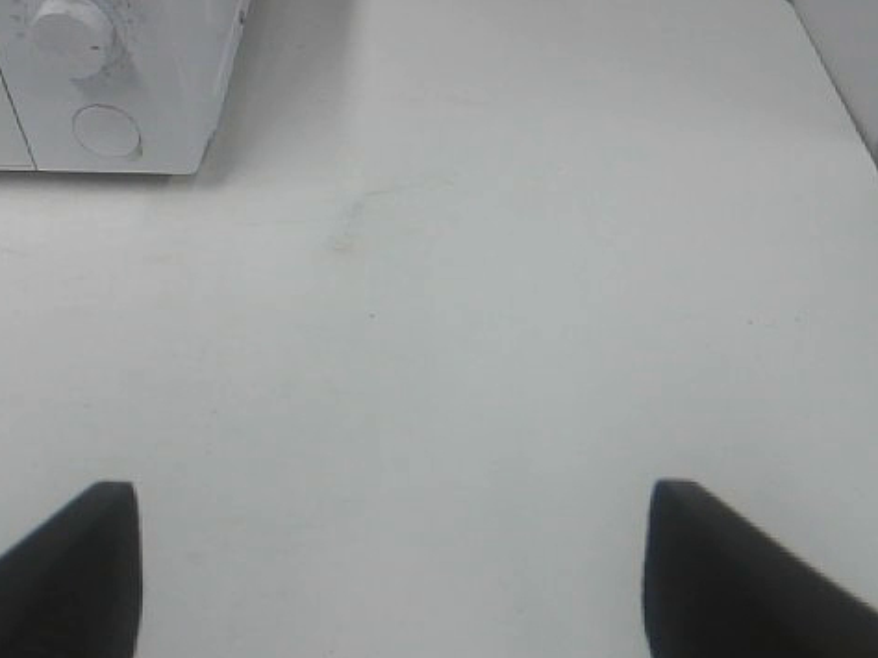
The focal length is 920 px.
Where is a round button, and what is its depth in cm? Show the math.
Location: (108, 134)
Endpoints: (75, 131), (139, 131)
Span in pixels = 139 - 75 = 64 px
Real span ≈ 3.5 cm
Distance = focal length · real span / span in pixels = 920 · 3.5 / 64 = 50.3 cm
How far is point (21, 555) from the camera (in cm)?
9.2
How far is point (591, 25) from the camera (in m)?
0.665
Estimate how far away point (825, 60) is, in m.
0.632
